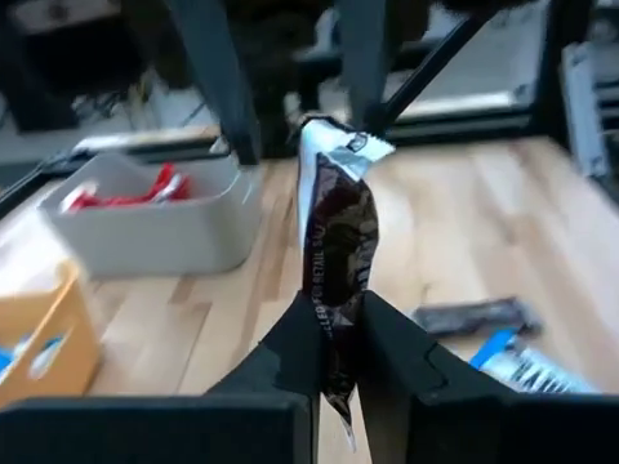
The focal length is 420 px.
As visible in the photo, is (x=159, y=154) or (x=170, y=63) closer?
(x=170, y=63)

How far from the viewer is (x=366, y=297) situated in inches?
3.93

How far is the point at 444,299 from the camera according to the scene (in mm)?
330

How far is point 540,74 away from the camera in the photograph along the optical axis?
20.43 inches

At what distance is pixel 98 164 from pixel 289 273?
26.2 centimetres

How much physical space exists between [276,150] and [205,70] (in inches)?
19.80

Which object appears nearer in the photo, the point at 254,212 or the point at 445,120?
the point at 254,212

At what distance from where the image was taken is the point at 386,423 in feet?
0.252

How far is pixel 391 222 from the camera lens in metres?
0.428

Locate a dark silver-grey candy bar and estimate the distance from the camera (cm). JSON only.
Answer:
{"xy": [339, 245], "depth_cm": 8.6}

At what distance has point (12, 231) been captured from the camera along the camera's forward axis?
518mm

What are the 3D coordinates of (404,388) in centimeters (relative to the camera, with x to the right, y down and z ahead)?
(1.5, 2.5, 6.6)

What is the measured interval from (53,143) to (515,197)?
4003 mm

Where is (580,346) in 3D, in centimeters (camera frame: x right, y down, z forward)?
(17.9, 7.5, 27.9)

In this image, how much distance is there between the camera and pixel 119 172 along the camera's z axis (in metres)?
0.479

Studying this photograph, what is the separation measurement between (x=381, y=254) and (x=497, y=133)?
0.942 ft

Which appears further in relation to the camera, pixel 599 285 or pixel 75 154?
pixel 75 154

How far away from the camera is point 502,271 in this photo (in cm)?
34.9
